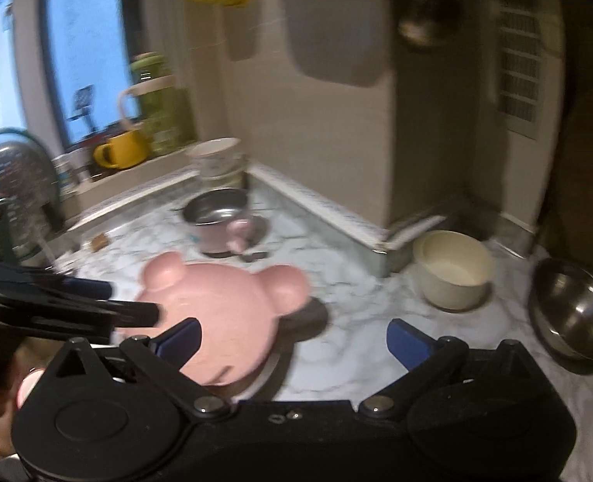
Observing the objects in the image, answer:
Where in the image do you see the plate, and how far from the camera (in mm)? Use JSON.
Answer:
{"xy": [228, 300], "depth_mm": 339}

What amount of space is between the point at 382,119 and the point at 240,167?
391mm

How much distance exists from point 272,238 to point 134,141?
39.7 centimetres

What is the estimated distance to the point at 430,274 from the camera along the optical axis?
31.8 centimetres

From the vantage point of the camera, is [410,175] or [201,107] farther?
[201,107]

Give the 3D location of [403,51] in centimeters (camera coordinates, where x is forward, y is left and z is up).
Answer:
(24.4, -11.3, 20.2)

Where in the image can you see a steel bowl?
(573,311)

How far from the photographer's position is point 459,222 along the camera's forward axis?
474mm

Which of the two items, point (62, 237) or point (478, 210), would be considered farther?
point (62, 237)

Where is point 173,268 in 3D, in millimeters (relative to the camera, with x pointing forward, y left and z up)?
(372, 169, -37)

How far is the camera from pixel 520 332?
0.924ft

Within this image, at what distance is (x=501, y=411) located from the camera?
4.3cm

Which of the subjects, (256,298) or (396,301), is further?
(396,301)

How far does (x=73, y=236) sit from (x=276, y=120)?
52.9 cm

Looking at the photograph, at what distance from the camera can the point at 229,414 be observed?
0.170 feet

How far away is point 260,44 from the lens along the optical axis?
412mm

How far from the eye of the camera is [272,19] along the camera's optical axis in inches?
13.97

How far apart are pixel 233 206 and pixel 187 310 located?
0.23 metres

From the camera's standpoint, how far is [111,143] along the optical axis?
0.53m
